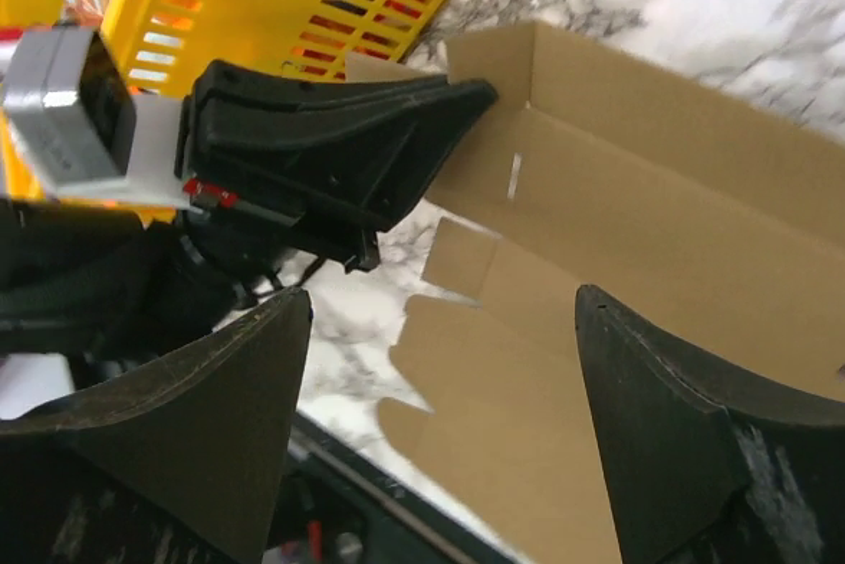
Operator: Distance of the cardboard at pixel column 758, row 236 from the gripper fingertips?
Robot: Around 15.3 centimetres.
